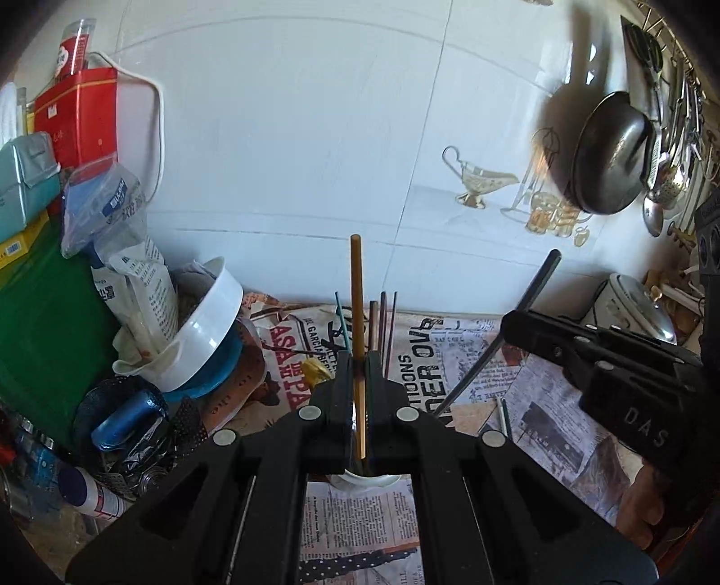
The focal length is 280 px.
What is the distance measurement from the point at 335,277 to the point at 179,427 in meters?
0.309

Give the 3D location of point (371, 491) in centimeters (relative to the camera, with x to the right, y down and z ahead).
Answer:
(1.2, 24.7, 27.3)

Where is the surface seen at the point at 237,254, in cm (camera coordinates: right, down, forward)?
(-18.1, -5.1, 37.7)

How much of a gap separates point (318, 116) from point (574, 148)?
39.0cm

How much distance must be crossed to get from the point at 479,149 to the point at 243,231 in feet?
1.112

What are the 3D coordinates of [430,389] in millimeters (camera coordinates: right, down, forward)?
(111, 157, 410)

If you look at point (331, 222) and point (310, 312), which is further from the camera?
point (310, 312)

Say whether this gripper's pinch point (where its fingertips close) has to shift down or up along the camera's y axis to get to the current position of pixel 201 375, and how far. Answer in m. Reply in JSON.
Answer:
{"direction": "down", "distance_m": 0.074}

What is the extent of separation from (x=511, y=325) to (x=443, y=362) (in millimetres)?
354

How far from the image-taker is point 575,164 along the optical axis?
0.281 metres

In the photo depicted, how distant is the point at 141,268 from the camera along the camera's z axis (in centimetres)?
20.8

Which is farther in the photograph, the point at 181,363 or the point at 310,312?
the point at 310,312

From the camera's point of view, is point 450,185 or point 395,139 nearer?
point 395,139

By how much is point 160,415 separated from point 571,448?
2.078 feet

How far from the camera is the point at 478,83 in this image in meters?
0.249

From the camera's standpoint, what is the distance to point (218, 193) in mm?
315

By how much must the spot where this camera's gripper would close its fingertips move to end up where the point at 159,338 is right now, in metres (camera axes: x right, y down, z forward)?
(-0.205, 0.015, 0.094)

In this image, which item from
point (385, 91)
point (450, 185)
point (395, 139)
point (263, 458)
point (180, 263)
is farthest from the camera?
point (180, 263)

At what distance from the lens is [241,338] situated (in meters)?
0.350

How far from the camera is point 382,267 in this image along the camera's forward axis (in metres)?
0.419

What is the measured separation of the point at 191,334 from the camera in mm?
230

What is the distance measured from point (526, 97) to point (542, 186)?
14.5 centimetres

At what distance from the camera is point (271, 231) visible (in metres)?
0.361

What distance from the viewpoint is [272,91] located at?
0.243 meters

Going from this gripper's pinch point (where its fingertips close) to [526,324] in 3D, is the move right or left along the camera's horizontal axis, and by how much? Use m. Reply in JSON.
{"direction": "right", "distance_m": 0.083}

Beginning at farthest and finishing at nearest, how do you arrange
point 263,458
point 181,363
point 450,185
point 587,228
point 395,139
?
point 587,228 → point 450,185 → point 395,139 → point 181,363 → point 263,458

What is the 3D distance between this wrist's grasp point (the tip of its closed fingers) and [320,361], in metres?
0.305
